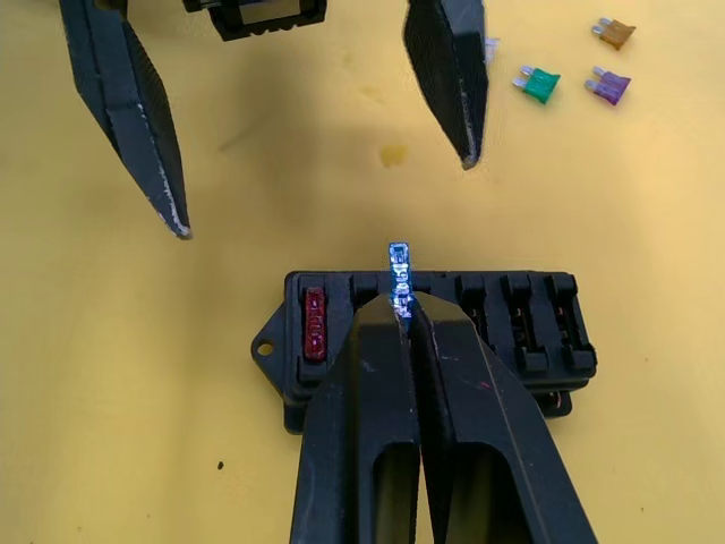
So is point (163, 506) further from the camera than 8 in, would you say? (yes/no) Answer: No
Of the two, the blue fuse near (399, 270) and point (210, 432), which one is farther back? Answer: Point (210, 432)
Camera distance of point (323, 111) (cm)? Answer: About 18.3 cm
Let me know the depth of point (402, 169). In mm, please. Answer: About 178 mm
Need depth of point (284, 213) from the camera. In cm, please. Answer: About 16.2 cm
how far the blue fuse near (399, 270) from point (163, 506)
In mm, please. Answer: About 92 mm
